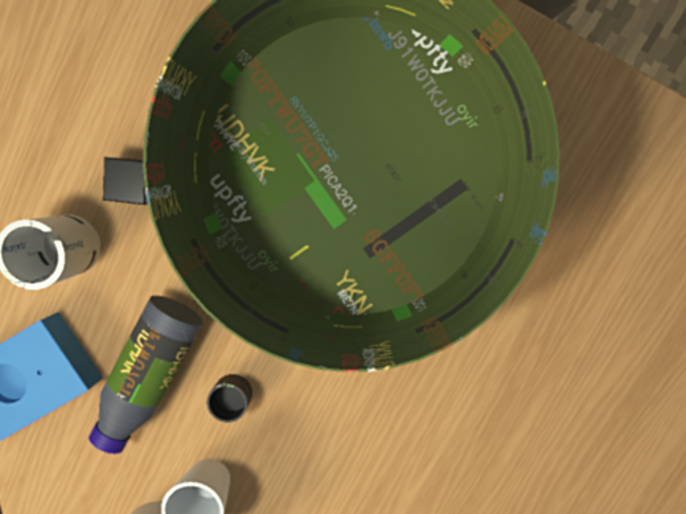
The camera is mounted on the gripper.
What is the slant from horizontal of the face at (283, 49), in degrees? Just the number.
0
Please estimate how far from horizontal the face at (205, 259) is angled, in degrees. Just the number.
82
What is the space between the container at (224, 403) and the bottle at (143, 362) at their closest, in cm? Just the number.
3.1
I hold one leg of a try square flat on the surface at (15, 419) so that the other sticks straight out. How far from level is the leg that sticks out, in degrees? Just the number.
90
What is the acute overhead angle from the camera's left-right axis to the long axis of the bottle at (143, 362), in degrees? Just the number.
60
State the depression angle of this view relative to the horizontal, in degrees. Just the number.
83
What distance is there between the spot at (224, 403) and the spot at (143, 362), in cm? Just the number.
8.1
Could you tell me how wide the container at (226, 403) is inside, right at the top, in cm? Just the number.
2.9
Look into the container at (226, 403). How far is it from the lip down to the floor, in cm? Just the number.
2.4
